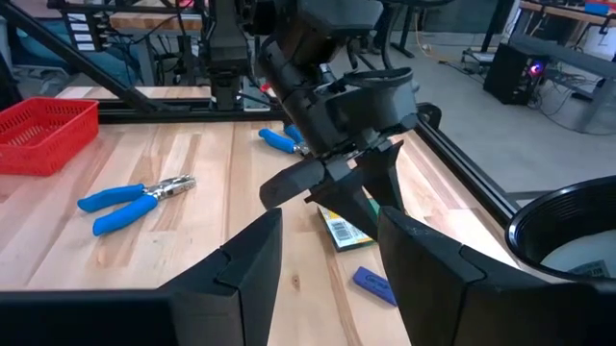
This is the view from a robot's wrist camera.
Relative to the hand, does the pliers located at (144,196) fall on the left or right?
left

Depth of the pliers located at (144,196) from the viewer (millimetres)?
395

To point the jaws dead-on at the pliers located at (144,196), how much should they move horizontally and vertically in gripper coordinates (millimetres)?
216 left / 114 down

